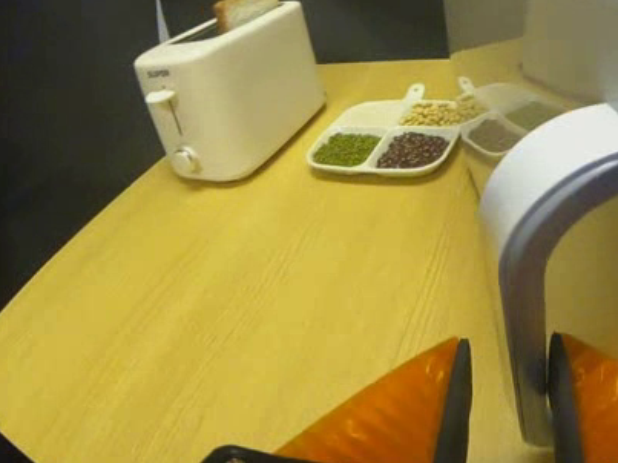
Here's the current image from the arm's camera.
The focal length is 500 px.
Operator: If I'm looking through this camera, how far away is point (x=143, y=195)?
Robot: About 0.583 metres.
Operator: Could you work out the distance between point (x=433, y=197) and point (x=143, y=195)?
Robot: About 0.347 metres.
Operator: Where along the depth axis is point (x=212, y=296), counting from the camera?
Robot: About 0.400 metres.
